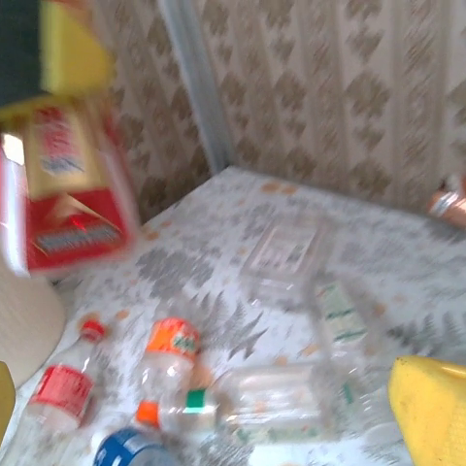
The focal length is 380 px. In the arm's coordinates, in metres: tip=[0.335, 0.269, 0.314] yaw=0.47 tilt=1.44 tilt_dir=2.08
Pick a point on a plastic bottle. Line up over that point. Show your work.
Plastic bottle: at (60, 400)
Going straight down, the gripper lands: below the image
Gap right in the image ≈ -0.220 m
Gap up in the image ≈ 0.183 m
Image right, in the arm's axes = (cos(yaw), sin(yaw)) = (cos(0.47), sin(0.47)) = (0.892, 0.453)
Image up, in the arm's axes = (-sin(yaw), cos(yaw)) = (-0.453, 0.892)
Move = gap right · image right + gap up · image up = -0.220 · (0.892, 0.453) + 0.183 · (-0.453, 0.892) = (-0.279, 0.064) m
Goal = tip + move = (0.335, 0.269) + (-0.279, 0.064) = (0.056, 0.333) m
Distance to move = √((-0.279)² + 0.064²) = 0.286 m
Lined up before the move (within 0.02 m)? 0.286 ≥ 0.02, so no
